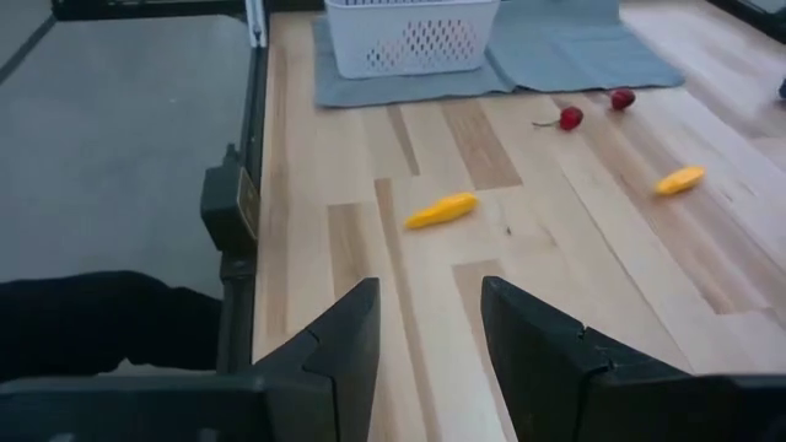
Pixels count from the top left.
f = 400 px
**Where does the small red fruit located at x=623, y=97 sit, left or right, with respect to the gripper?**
That's right.

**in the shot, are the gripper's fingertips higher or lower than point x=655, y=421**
In the shot, the gripper's fingertips appear higher than point x=655, y=421.

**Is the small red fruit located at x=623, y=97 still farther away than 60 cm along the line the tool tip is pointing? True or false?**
false

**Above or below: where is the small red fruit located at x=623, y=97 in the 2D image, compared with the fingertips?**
The small red fruit located at x=623, y=97 appears above the fingertips in the 2D image.

